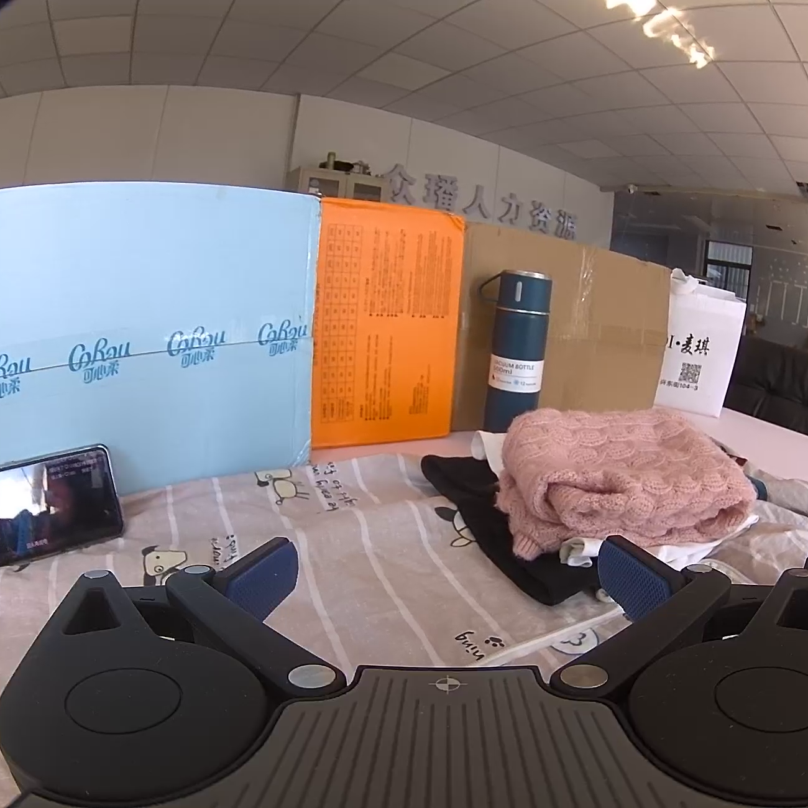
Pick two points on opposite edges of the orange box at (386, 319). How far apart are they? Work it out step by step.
True size ~ 28.5 cm
Endpoints: (378, 442), (394, 204)
Size in the image = sqrt((394 - 378)**2 + (442 - 204)**2) = 239 px
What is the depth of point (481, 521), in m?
0.361
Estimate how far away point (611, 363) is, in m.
0.714
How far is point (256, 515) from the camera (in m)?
0.356
